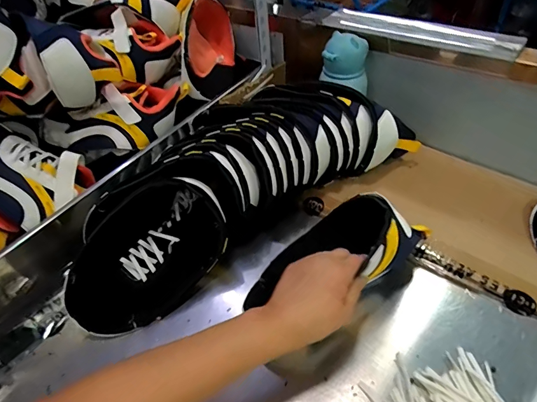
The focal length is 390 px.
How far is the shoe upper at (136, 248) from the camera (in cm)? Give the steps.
Edges: (207, 193), (81, 326)
Physical size: about 23.7 cm
Size in pixels = sqrt((207 - 81)^2 + (326 - 193)^2) = 183 px
Distance = focal length * physical size / size in pixels = 390 * 23.7 / 183 = 50.5 cm
